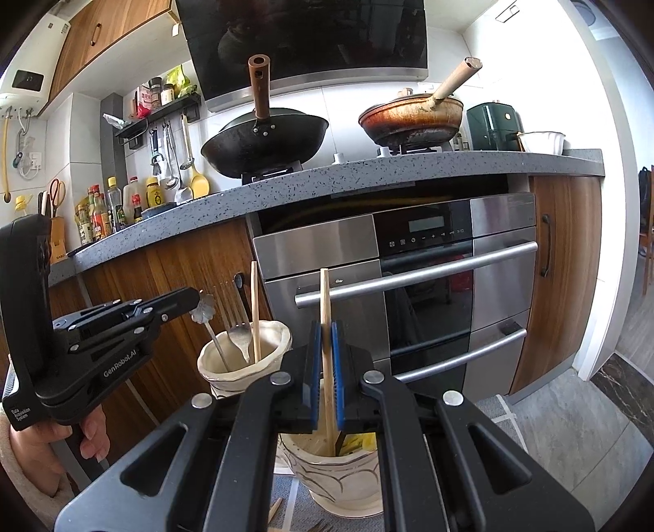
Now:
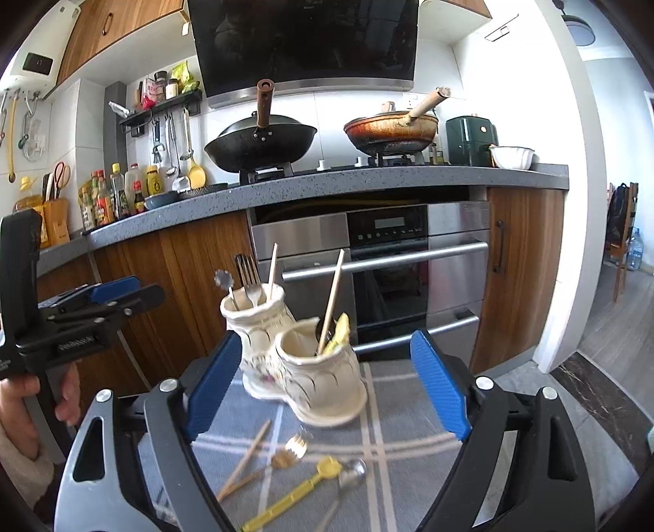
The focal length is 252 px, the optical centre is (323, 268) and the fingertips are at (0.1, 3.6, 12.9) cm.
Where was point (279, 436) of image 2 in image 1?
[293, 520]
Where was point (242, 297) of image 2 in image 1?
[226, 343]
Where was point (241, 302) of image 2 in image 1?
[226, 350]
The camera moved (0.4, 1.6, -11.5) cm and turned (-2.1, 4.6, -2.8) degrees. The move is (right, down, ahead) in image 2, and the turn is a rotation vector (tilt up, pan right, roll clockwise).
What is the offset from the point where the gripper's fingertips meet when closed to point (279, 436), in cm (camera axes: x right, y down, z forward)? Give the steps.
In image 1: (293, 520)
Lens distortion: too large to triangulate
Estimated depth ≈ 26.1 cm
Right of the camera ≈ -5.5 cm
Down from the camera ≈ 21.0 cm
Offset = (right, down, depth) - fingertips = (-5.5, 21.0, 26.1) - (0.1, 3.6, 12.9) = (-5.6, 17.4, 13.2) cm
Would closing now pinch that exact spot? no
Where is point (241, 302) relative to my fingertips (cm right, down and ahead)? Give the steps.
In image 1: (226, 350)
Lens distortion: too large to triangulate
Estimated depth ≈ 32.4 cm
Right of the camera ≈ -11.1 cm
Down from the camera ≈ 4.5 cm
Offset = (right, down, depth) - fingertips = (-11.1, 4.5, 32.4) - (0.1, 3.6, 12.9) = (-11.2, 0.9, 19.5) cm
Would closing now pinch that exact spot? no
